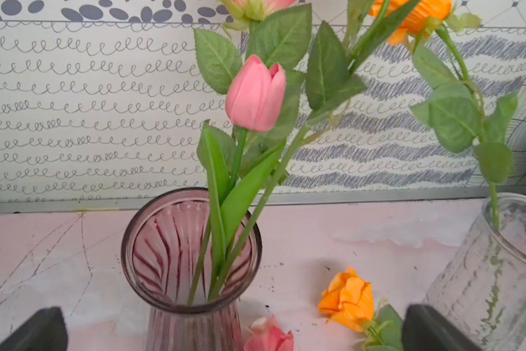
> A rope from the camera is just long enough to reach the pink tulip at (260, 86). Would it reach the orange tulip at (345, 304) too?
no
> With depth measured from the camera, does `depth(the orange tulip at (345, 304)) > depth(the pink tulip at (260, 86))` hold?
yes
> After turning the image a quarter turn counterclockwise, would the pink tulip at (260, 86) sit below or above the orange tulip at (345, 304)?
below
